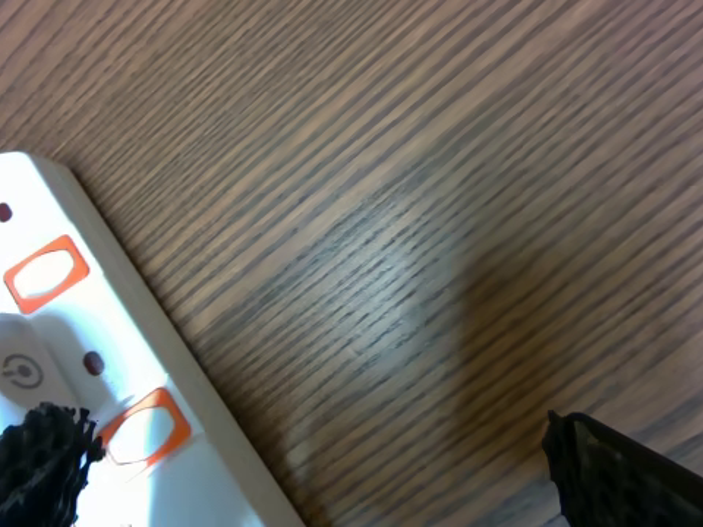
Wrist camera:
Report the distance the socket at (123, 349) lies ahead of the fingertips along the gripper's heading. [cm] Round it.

4 cm in the pointing direction.

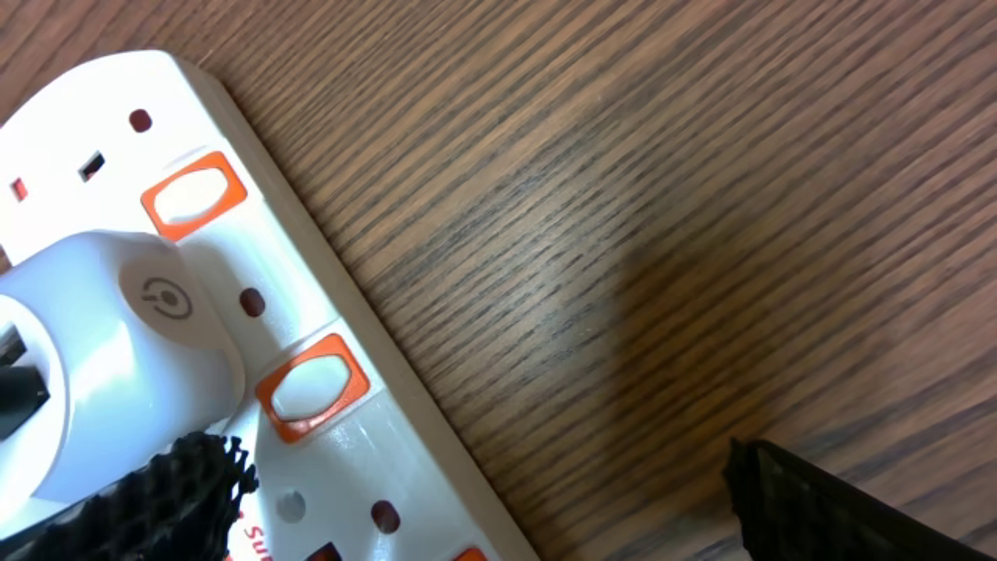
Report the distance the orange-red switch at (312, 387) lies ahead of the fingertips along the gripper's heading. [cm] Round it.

2 cm in the pointing direction.

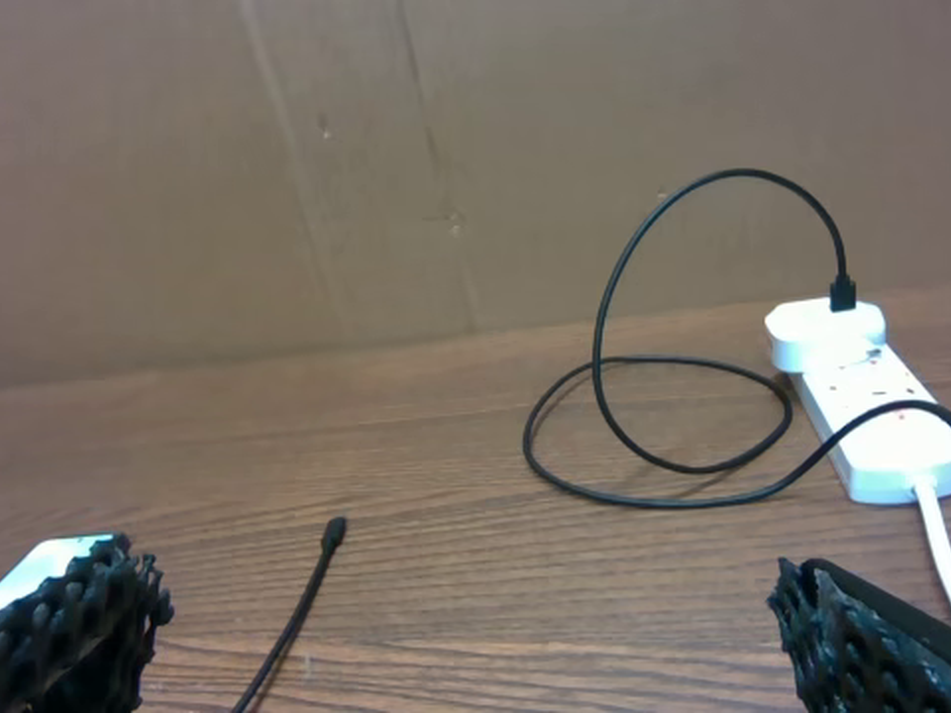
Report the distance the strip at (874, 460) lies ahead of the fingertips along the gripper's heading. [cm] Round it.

21 cm in the pointing direction.

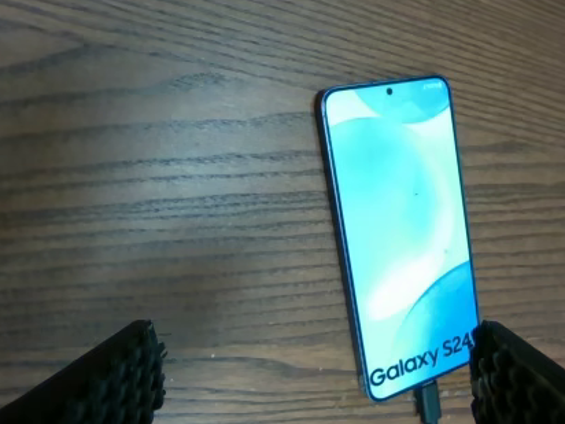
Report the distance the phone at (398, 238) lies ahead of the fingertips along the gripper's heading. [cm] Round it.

12 cm in the pointing direction.

